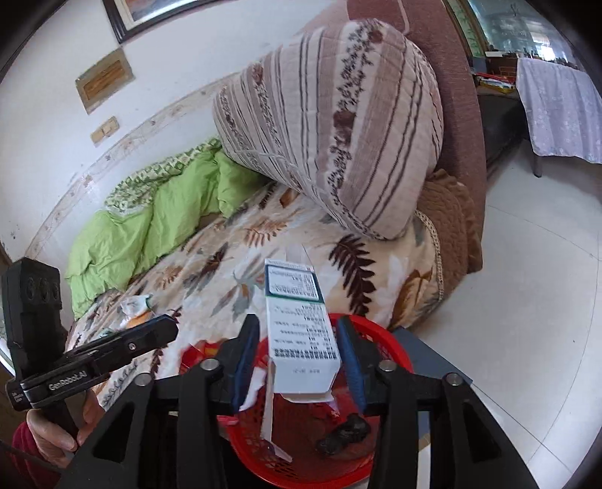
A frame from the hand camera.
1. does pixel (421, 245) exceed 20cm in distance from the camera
yes
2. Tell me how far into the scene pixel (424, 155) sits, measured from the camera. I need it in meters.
Pixel (424, 155) sits about 0.246m away.
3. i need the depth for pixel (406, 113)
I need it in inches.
The camera is 7.8in from pixel (406, 113).
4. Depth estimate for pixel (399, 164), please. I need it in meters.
0.237m.
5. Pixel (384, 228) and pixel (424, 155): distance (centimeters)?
About 12.0cm.
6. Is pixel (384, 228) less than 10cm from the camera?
no
